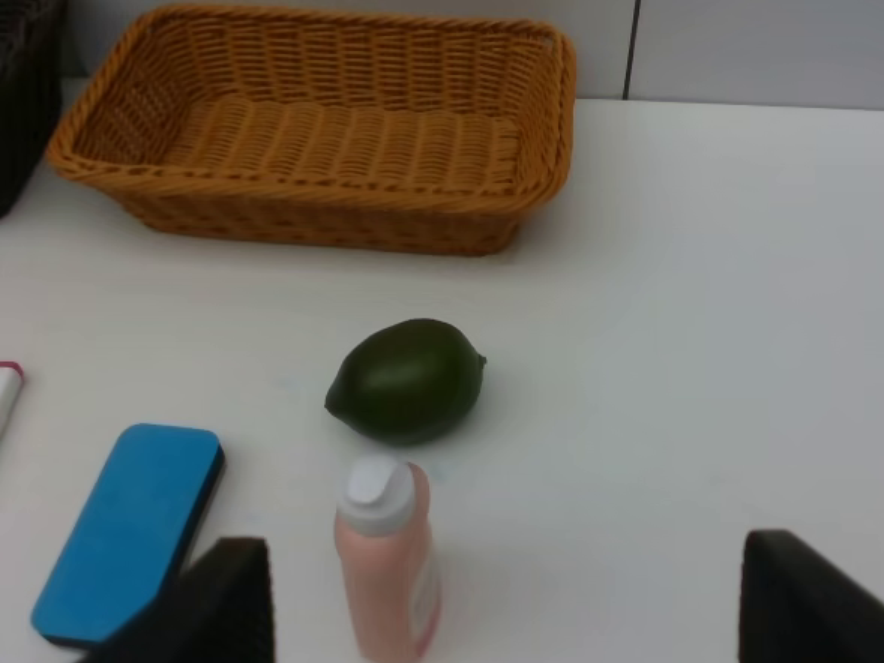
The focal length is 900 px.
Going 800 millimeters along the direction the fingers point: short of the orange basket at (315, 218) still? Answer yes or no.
No.
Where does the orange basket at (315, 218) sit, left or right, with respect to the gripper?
left
